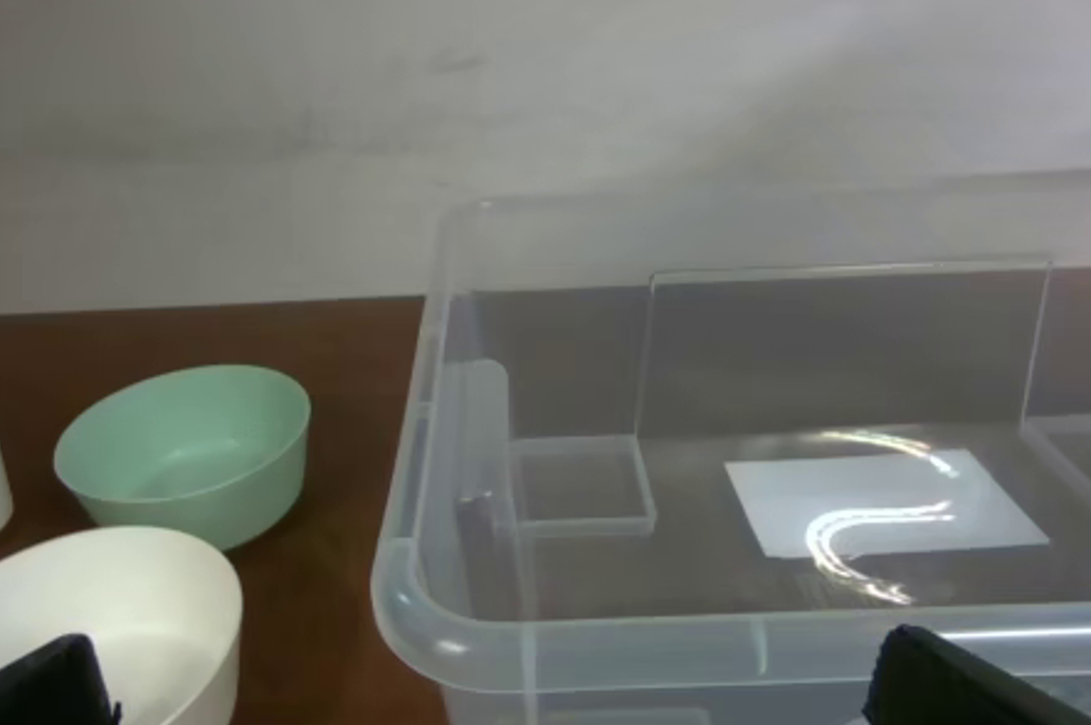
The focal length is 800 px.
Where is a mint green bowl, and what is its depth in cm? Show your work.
Location: (181, 454)
Endpoints: (71, 424), (303, 470)
Size in the image = √((303 - 71)² + (470 - 424)²) = 237 px
Actual size ≈ 11.7 cm
Distance = focal length · actual size / size in the image = 800 · 11.7 / 237 = 39.5 cm
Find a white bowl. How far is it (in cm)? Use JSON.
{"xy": [119, 585], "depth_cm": 31.5}
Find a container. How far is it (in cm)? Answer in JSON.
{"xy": [818, 415], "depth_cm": 42.1}
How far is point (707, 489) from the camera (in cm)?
39.3
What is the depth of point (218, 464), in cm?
43.1
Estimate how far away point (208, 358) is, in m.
0.553
